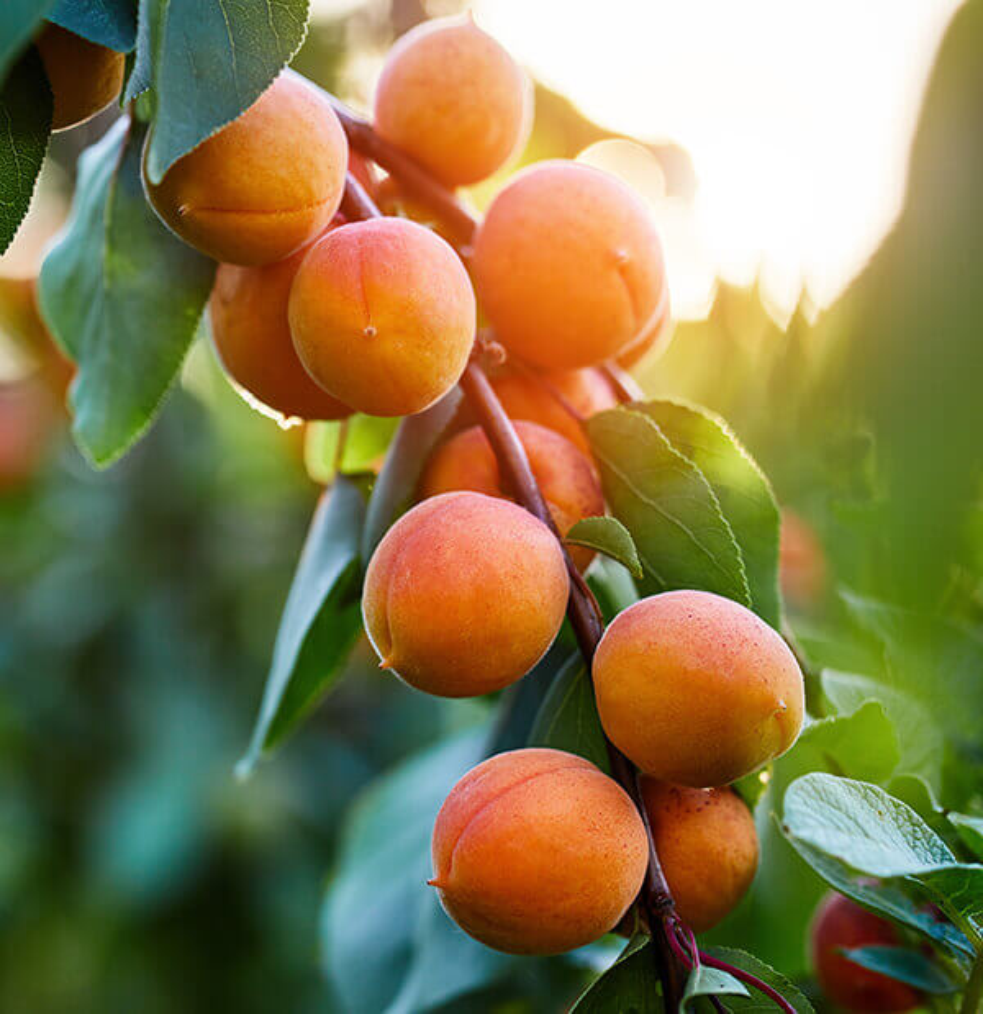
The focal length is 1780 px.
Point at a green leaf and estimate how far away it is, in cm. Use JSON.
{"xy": [122, 297], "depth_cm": 43.4}
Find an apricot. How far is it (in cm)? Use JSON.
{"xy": [538, 852], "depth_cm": 34.7}
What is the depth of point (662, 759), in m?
0.35
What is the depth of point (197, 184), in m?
0.36
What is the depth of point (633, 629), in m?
0.36
